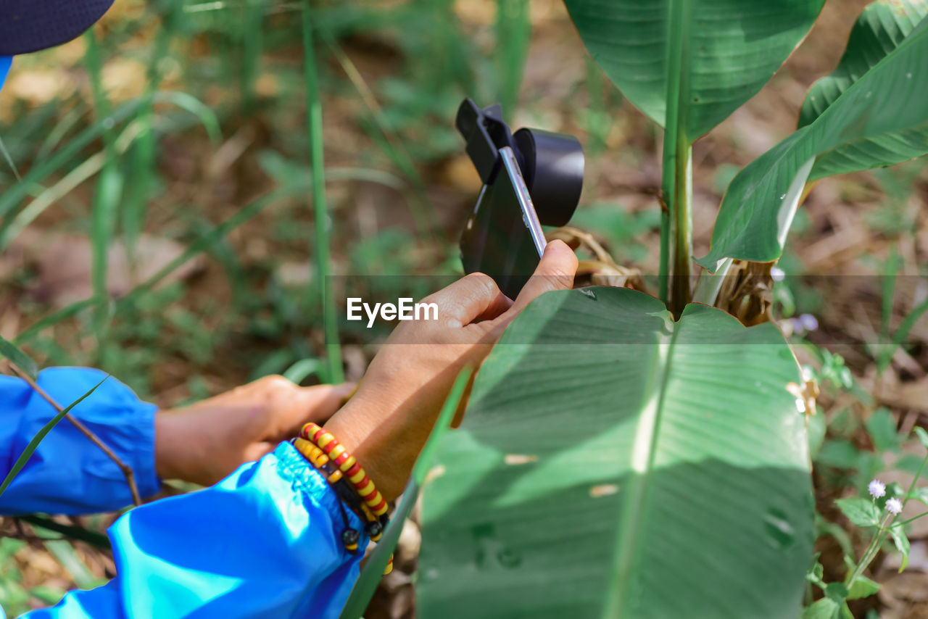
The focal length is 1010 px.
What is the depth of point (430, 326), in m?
0.44
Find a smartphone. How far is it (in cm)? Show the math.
Location: (503, 230)
Endpoints: (503, 291), (507, 146)
Size in the image = sqrt((507 - 503)^2 + (291 - 146)^2) = 145 px
Physical size ≈ 7.2 cm
Distance from the camera = focal length * physical size / size in the image = 1010 * 7.2 / 145 = 50.2 cm
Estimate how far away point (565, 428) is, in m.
0.39
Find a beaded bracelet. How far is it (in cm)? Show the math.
Location: (345, 483)
Endpoints: (308, 424), (391, 569)
Size in the image = sqrt((391 - 308)^2 + (569 - 424)^2) = 167 px
Physical size ≈ 7.4 cm
Distance from the camera = focal length * physical size / size in the image = 1010 * 7.4 / 167 = 44.8 cm
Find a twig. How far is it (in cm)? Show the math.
Location: (87, 433)
Endpoints: (9, 363), (141, 500)
Size in the image = sqrt((141 - 9)^2 + (500 - 363)^2) = 190 px
Physical size ≈ 10.0 cm
Distance from the camera = focal length * physical size / size in the image = 1010 * 10.0 / 190 = 53.2 cm
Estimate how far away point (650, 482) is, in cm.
36.9
